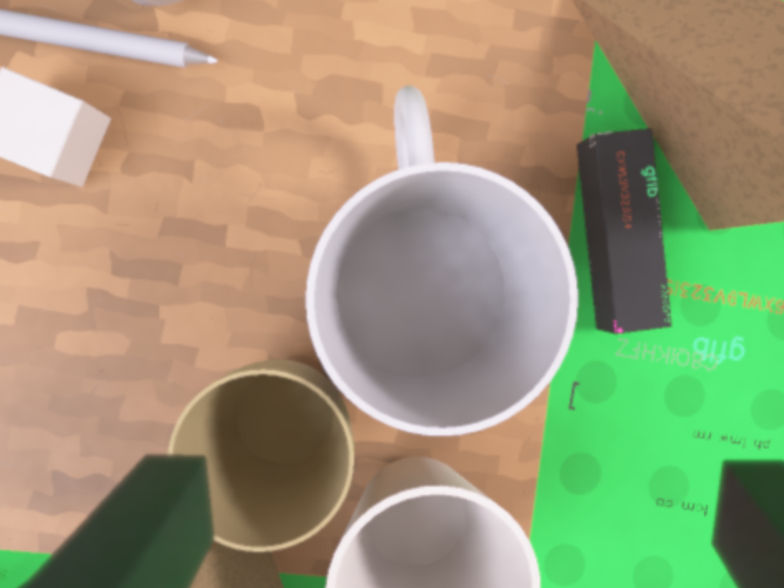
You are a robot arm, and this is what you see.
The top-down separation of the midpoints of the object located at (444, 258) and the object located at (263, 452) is 9.1 cm.
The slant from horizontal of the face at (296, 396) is 0 deg.
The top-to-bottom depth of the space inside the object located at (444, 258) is 9.5 cm.
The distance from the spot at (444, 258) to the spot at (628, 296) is 9.1 cm.
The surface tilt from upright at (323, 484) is 6 deg.
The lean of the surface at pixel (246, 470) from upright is 12 deg.
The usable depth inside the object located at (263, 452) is 8.2 cm.
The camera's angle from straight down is 3 deg.
